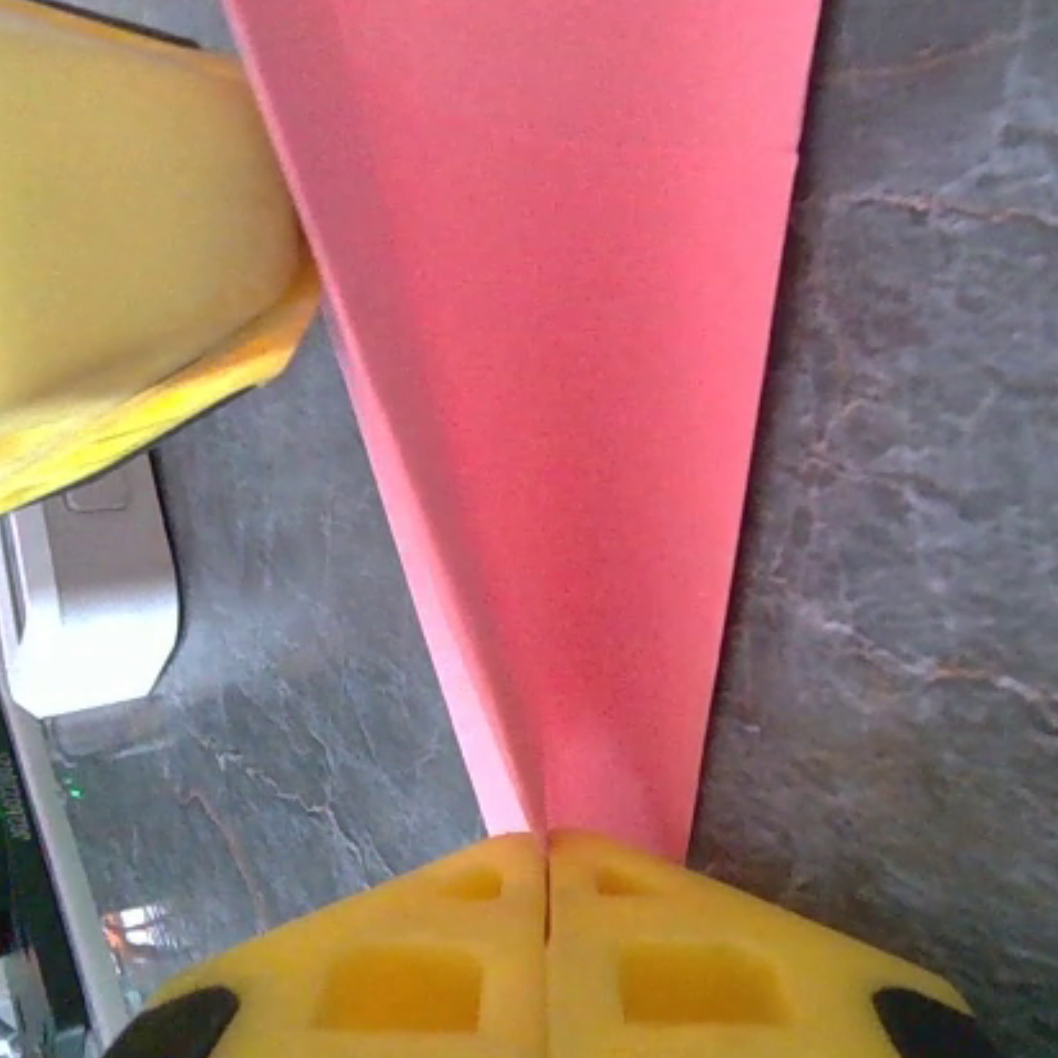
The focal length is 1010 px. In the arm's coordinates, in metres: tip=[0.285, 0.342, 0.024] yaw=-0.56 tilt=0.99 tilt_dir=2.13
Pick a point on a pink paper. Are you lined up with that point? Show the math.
Pink paper: at (530, 101)
Where the gripper would land if lowered vertically: (620, 860)
Error right in the picture: about 0.008 m, after correcting for the viewing angle (in raw pixels, the point is left of the landing spot)
Error up in the picture: about 0.068 m
Picture right, in the arm's axes = (cos(yaw), sin(yaw)) = (cos(-0.56), sin(-0.56)) = (0.847, -0.531)
Picture up, in the arm's axes = (-sin(yaw), cos(yaw)) = (0.531, 0.847)
Move = error right * picture right + error up * picture up = 0.008 * (0.847, -0.531) + 0.068 * (0.531, 0.847) = (0.043, 0.053) m
Goal = tip + move = (0.285, 0.342) + (0.043, 0.053) = (0.328, 0.395) m
Length of the move = sqrt(0.043^2 + 0.053^2) = 0.068 m
Lined up (within 0.02 m)? 0.068 >= 0.02, so no
